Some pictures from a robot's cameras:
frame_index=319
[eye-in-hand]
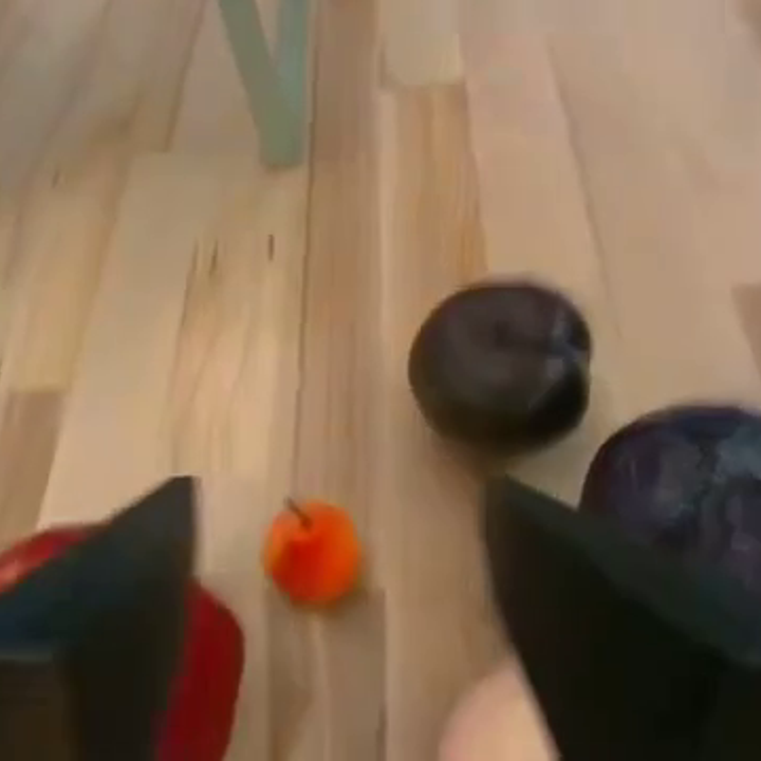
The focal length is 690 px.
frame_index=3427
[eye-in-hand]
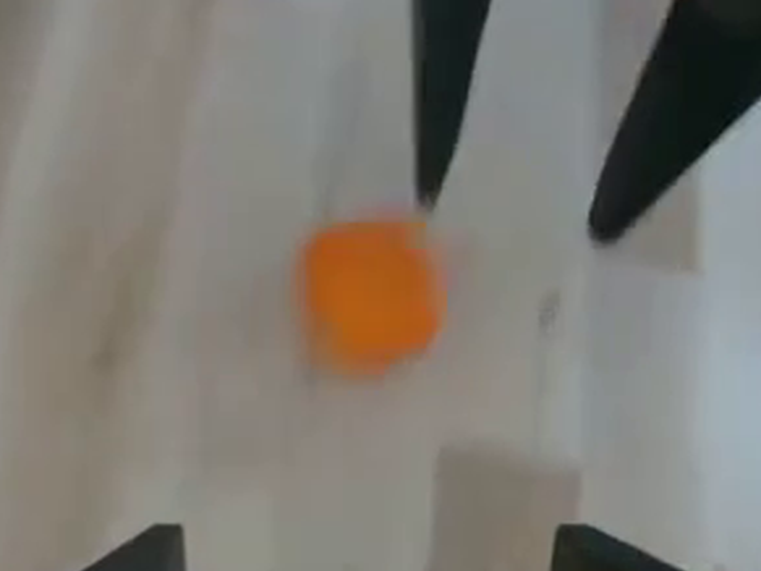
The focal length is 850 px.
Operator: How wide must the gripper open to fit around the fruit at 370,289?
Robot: Approx. 1.5 inches
